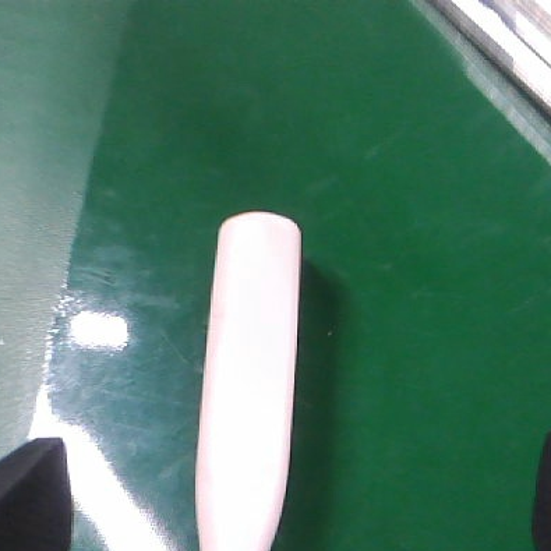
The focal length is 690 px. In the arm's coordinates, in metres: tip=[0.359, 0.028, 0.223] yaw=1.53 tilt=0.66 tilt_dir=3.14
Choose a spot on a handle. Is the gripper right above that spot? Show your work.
Handle: at (254, 313)
Where the gripper would land: (306, 508)
Gap right in the image ~ -0.023 m
Gap up in the image ~ 0.079 m
Image right, in the arm's axes = (cos(yaw), sin(yaw)) = (cos(1.53), sin(1.53)) = (0.041, 0.999)
Image up, in the arm's axes = (-sin(yaw), cos(yaw)) = (-0.999, 0.041)
Move = gap right * image right + gap up * image up = -0.023 * (0.041, 0.999) + 0.079 * (-0.999, 0.041) = (-0.080, -0.020) m
Goal = tip + move = (0.359, 0.028) + (-0.080, -0.020) = (0.279, 0.008) m
Length of the move = sqrt((-0.080)**2 + (-0.020)**2) = 0.082 m
Lined up (within 0.02 m)? 0.082 >= 0.02, so no
